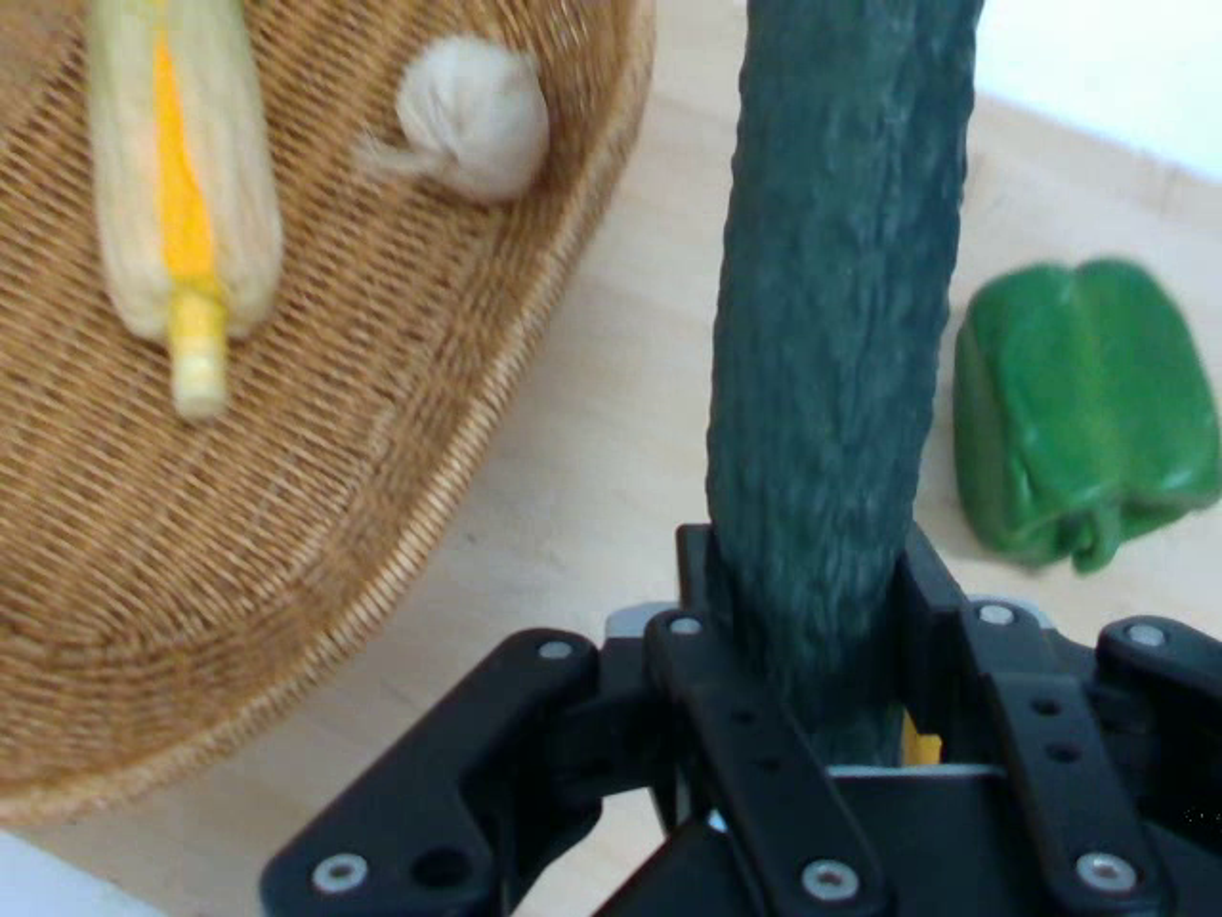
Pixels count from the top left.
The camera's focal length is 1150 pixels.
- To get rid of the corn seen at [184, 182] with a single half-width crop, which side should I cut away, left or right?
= left
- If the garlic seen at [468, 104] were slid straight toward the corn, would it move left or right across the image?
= left
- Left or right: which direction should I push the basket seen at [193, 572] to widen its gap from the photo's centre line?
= left
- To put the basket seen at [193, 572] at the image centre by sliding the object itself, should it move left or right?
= right
